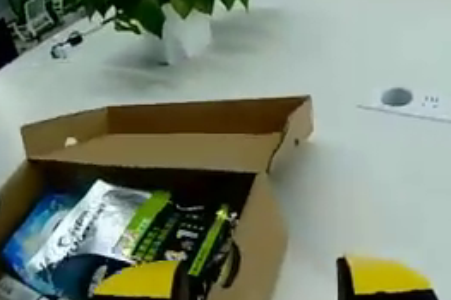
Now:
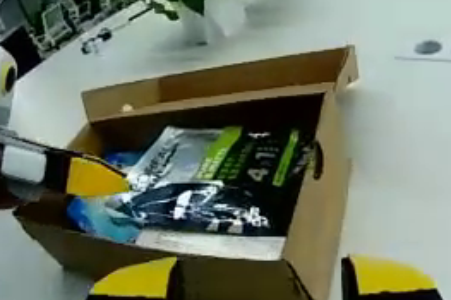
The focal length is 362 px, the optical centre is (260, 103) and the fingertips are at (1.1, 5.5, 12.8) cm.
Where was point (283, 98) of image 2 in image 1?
[212, 172]
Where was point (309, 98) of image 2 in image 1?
[239, 175]
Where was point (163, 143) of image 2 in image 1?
[91, 200]
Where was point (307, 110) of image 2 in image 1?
[237, 188]
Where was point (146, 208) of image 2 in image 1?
[63, 278]
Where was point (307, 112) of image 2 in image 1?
[237, 190]
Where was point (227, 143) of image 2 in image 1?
[151, 212]
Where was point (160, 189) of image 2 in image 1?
[79, 257]
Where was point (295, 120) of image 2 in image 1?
[225, 196]
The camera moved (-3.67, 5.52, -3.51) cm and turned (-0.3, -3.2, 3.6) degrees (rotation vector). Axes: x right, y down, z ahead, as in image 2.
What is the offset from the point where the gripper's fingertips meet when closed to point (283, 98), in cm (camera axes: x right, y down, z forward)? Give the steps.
Match in image 1: (212, 172)
Lens distortion: small
Corrected for the turn = (212, 172) rotated by (0.3, 3.2, -3.6) degrees = (237, 172)
Parallax in y = 172 - 98 = 74 px
Pixels from centre = 172 - 103 = 69 px
Depth = (focal length · move down - pixels from centre · move ahead) / parallax = (362 · 5.52 - 69 · (-3.51)) / 74 = (1998.24 - (-242.19)) / 74 = 2240.43 / 74 = 30.3 cm
Right of the camera = (x - centre x) · depth / focal length = (283 - 260) · 30.3 / 362 = 1.9 cm
Down from the camera = (y - centre y) · depth / focal length = (98 - 103) · 30.3 / 362 = -0.4 cm
From the fingertips = (right, down, depth) - fingertips = (1.9, -0.4, 30.3) - (1.1, 5.5, 12.8) = (0.8, -5.9, 17.5) cm
If I closed now, would that point be between the fingertips? no
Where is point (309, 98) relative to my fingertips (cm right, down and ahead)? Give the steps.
Match in image 1: (239, 175)
Lens distortion: small
Corrected for the turn = (239, 175) rotated by (0.3, 3.2, -3.6) degrees = (264, 173)
Parallax in y = 173 - 98 = 75 px
Pixels from centre = 173 - 103 = 70 px
Depth = (focal length · move down - pixels from centre · move ahead) / parallax = (362 · 5.52 - 70 · (-3.51)) / 75 = (1998.24 - (-245.7)) / 75 = 2243.94 / 75 = 29.9 cm
Right of the camera = (x - centre x) · depth / focal length = (309 - 260) · 29.9 / 362 = 4.0 cm
Down from the camera = (y - centre y) · depth / focal length = (98 - 103) · 29.9 / 362 = -0.4 cm
From the fingertips = (right, down, depth) - fingertips = (4.0, -0.4, 29.9) - (1.1, 5.5, 12.8) = (2.9, -5.9, 17.1) cm
If I closed now, would that point be between the fingertips? no
